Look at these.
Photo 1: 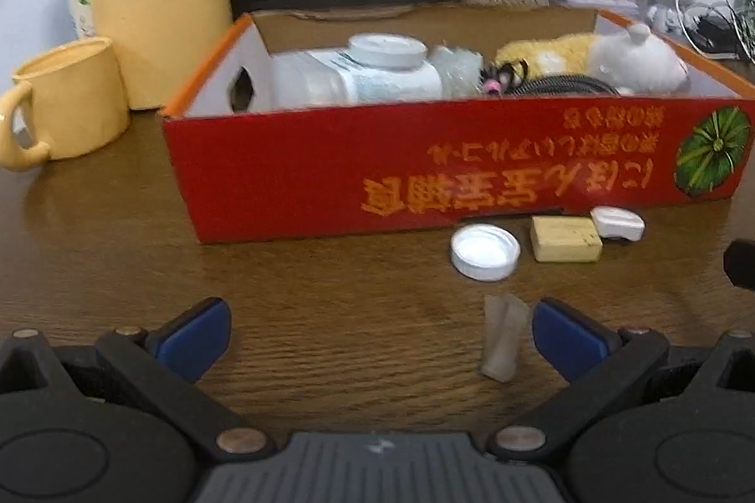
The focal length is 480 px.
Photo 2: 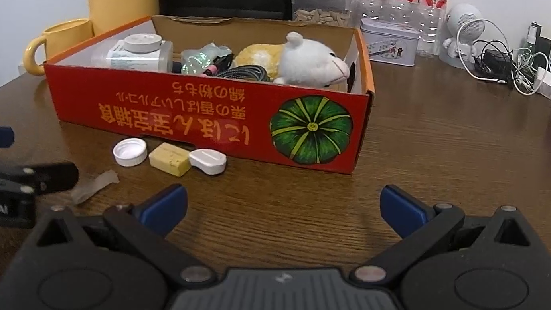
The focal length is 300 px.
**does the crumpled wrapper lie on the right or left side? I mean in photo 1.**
Right.

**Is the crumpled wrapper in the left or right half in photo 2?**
Left.

